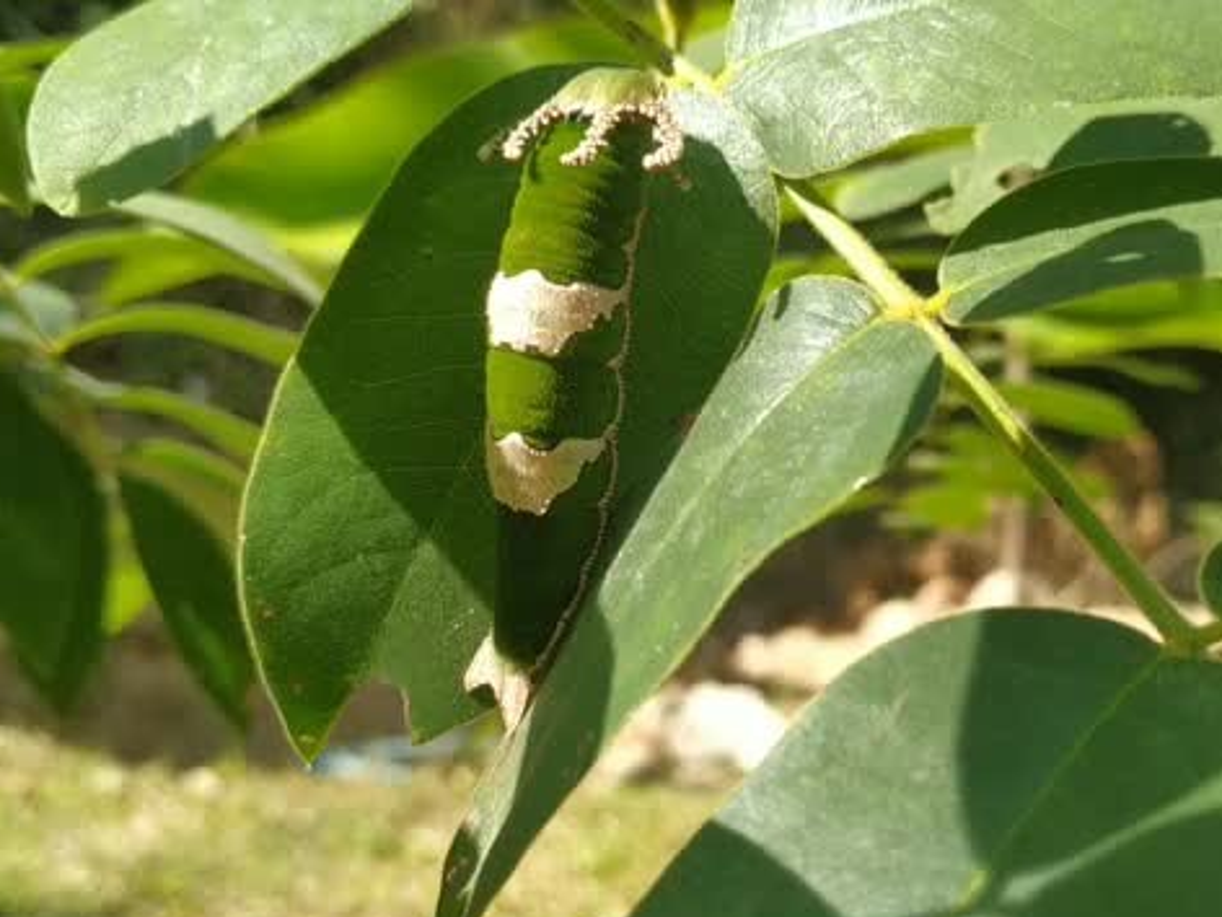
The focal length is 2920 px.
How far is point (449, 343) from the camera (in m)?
0.20
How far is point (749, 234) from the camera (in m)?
0.19
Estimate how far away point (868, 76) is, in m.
0.19
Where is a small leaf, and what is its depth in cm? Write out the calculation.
Location: (418, 407)
Endpoints: (267, 682), (697, 97)
Span in pixels = √((697 − 267)² + (682 − 97)²) = 726 px
Actual span ≈ 4.9 cm
Depth = focal length × actual span ÷ span in pixels = 2920 × 4.9 ÷ 726 = 19.7 cm
